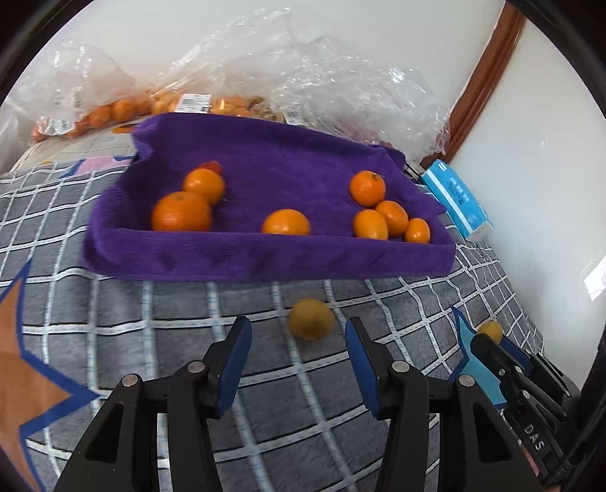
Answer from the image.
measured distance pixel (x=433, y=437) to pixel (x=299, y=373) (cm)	11.5
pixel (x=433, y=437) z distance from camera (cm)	11.1
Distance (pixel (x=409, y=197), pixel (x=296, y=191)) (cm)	16.0
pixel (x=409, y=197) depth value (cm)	28.0
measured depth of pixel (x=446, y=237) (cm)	23.5
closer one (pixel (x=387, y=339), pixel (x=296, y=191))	pixel (x=387, y=339)
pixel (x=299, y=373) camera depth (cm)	12.7
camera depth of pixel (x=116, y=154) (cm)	18.4
